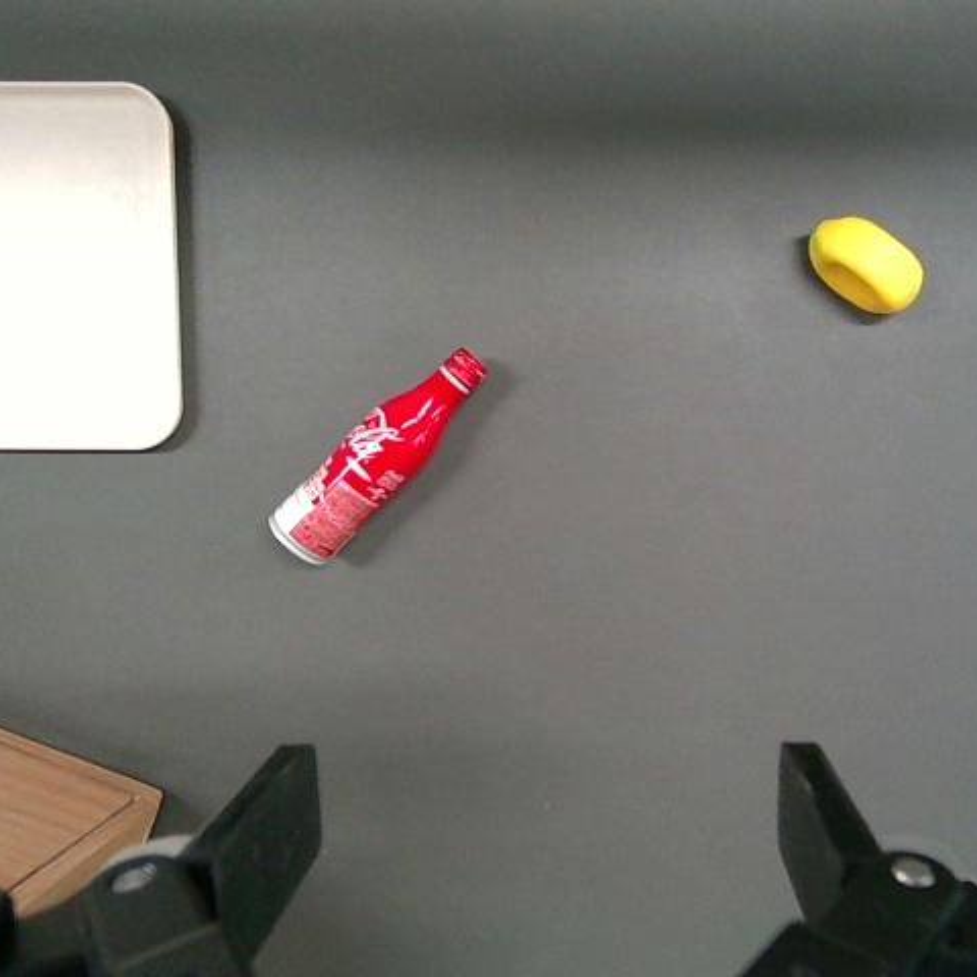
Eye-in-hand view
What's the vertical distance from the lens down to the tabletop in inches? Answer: 23.6
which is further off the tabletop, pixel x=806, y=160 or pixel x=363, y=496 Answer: pixel x=363, y=496
